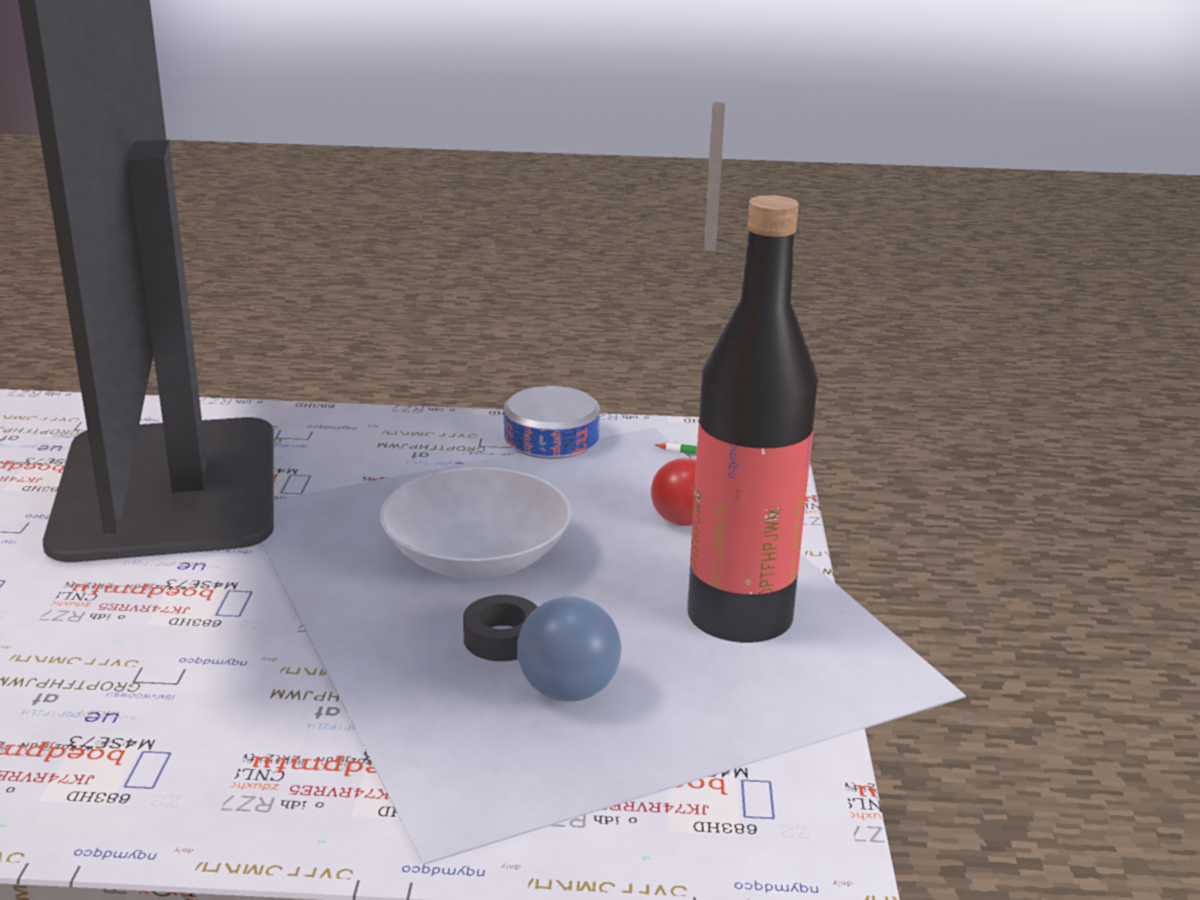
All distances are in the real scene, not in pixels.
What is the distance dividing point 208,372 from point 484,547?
2576 millimetres

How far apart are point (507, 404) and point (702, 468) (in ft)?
1.099

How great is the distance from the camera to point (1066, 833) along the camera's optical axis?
79.35 inches

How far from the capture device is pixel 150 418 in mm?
1246

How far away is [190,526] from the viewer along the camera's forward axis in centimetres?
105.1

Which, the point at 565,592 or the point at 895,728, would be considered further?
the point at 895,728

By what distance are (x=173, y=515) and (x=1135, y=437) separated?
2.691 meters

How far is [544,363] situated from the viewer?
11.635 feet

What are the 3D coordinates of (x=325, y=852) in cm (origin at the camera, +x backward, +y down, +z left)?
(-75.8, 22.3, 15.2)

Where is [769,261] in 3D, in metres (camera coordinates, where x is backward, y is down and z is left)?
(-0.847, -0.117, -0.105)

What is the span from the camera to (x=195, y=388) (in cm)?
109.4

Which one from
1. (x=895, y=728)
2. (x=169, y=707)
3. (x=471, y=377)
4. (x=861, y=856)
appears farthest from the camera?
(x=471, y=377)

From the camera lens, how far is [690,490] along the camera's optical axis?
1.057 meters

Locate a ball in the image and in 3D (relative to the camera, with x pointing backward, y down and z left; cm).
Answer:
[569,649], at (-84.4, 12.3, 1.9)

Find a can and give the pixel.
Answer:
[551, 422]

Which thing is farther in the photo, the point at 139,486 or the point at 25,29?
the point at 139,486

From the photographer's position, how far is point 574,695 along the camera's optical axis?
2.811ft

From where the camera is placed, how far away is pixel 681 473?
1.061m

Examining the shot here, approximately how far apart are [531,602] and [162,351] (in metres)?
0.351
